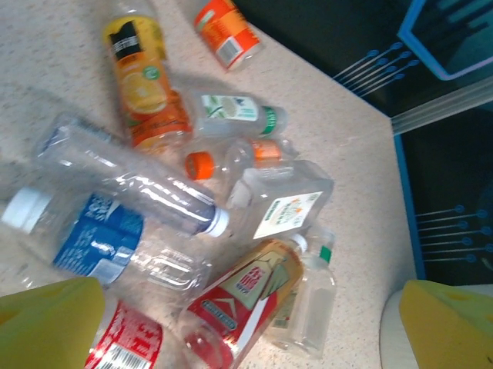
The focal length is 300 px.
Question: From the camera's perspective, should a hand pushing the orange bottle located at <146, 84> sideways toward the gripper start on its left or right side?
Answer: left

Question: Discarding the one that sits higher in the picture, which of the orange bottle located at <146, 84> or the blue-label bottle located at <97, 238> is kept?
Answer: the blue-label bottle

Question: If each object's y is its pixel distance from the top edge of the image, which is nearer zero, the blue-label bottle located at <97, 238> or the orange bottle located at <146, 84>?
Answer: the orange bottle

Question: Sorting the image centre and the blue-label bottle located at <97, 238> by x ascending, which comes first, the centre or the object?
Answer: the object

